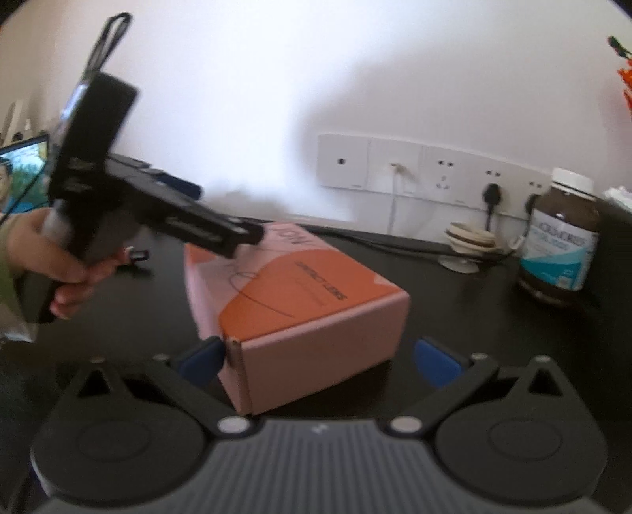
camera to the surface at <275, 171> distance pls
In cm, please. 49.9 cm
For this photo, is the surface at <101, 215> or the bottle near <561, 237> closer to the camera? the surface at <101, 215>
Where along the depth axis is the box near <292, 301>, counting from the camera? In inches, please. 6.0 in
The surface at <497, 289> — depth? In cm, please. 31.9 cm
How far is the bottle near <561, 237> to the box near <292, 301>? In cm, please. 31.1 cm
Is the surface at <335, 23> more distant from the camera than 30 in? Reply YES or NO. NO
